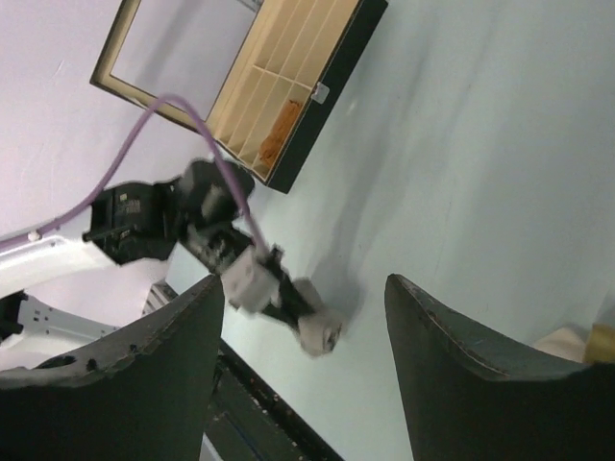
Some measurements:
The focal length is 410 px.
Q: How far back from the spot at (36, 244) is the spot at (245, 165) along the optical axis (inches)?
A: Something like 11.9 in.
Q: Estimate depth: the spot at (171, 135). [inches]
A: Its depth is about 37.7 in.
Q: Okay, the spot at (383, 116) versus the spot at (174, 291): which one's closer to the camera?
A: The spot at (383, 116).
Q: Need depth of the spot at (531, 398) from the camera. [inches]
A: I'd estimate 2.0 in.
